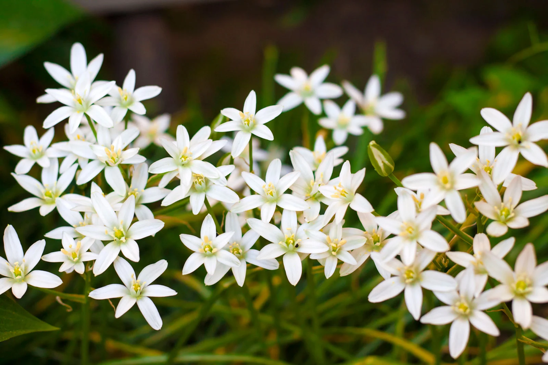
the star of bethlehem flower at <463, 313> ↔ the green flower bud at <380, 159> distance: 71 mm
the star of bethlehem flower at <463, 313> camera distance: 258 mm
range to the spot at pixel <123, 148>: 290 mm
